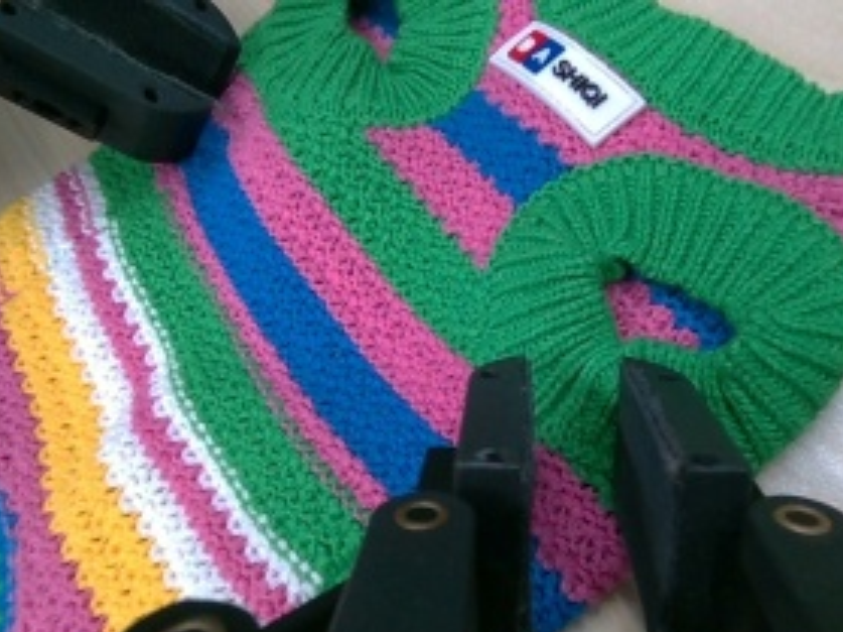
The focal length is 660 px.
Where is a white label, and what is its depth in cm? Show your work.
Position in the image: (554, 68)
Opposite edges: (548, 104), (591, 53)
Size in pixels = sqrt((591 - 548)^2 + (104 - 53)^2) = 67 px
Actual size: about 1.3 cm
Distance from the camera = focal length * actual size / size in pixels = 660 * 1.3 / 67 = 12.8 cm
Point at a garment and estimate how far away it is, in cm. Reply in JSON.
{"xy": [170, 364], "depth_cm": 12.6}
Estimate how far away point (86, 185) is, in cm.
16.5
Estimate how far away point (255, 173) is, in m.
0.147
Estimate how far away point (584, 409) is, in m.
0.094
